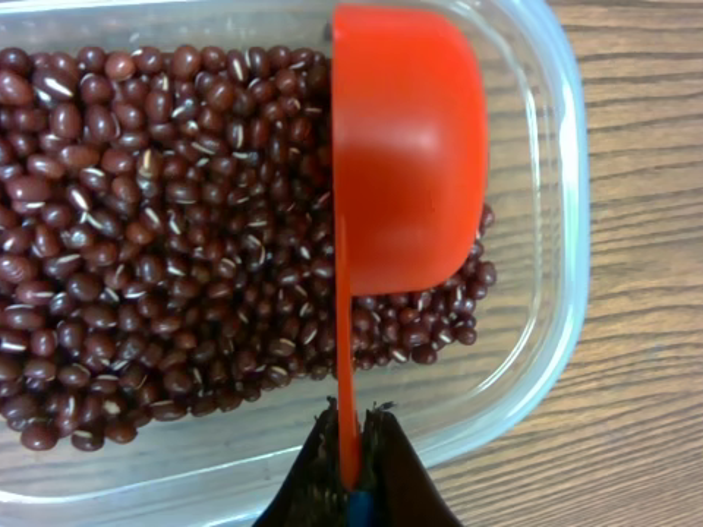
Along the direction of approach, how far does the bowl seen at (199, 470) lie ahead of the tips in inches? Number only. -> 2.2
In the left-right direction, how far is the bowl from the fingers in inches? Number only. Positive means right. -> -2.5
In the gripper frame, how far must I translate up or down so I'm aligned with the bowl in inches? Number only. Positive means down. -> 2.9
